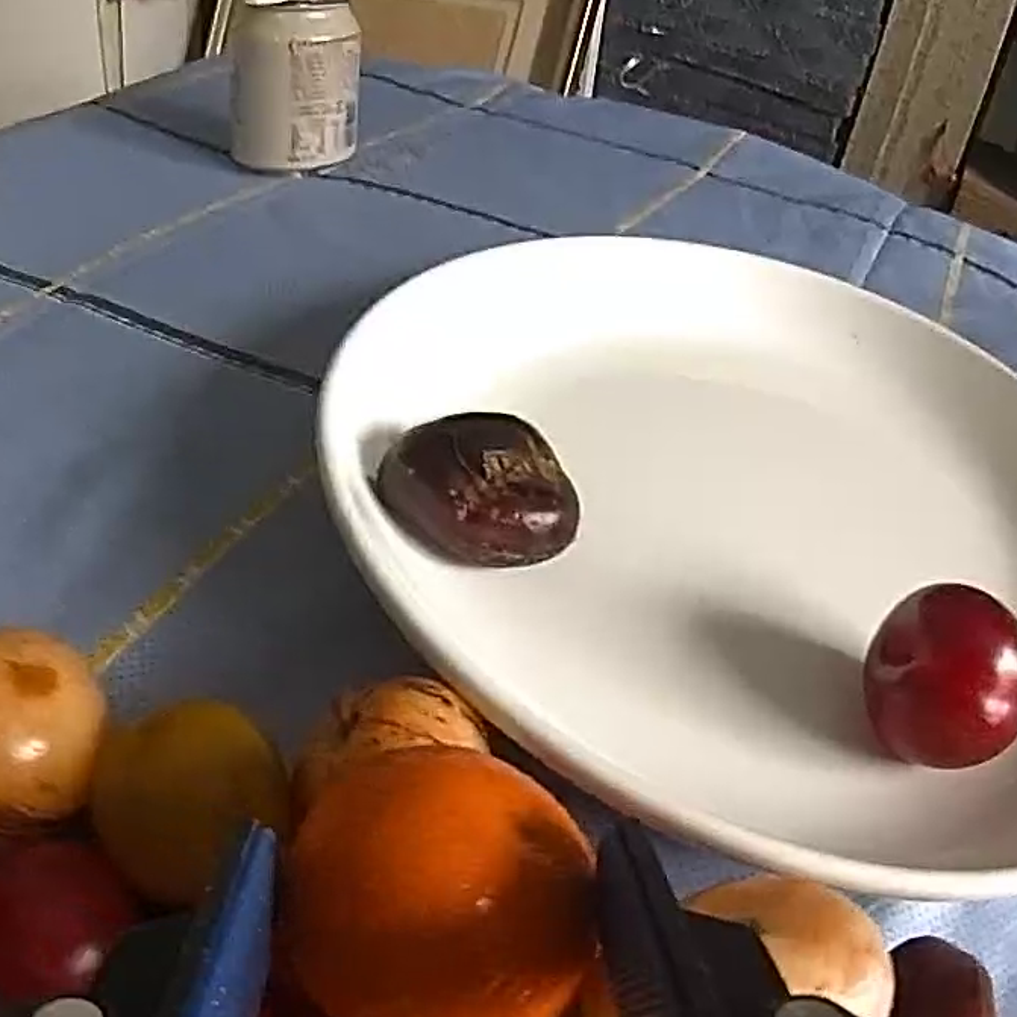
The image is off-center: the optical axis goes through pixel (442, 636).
Give the position of the red plum in the camera frame (x right, y down, z forward), in mm.
=> 108, 12, 173
